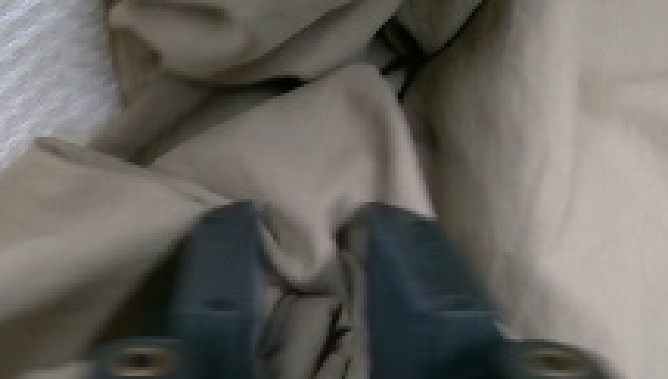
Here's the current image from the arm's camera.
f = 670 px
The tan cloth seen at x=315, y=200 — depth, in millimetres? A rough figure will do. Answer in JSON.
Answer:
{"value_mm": 110}
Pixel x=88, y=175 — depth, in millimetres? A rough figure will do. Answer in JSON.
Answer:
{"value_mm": 106}
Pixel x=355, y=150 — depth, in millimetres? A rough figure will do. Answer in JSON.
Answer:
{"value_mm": 117}
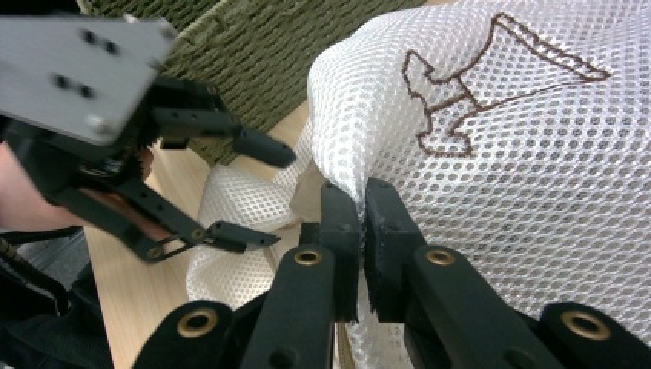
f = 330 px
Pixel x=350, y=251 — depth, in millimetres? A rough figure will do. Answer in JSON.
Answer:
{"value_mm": 81}
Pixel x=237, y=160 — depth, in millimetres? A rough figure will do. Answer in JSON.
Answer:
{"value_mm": 327}
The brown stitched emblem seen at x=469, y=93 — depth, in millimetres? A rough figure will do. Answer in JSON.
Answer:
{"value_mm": 169}
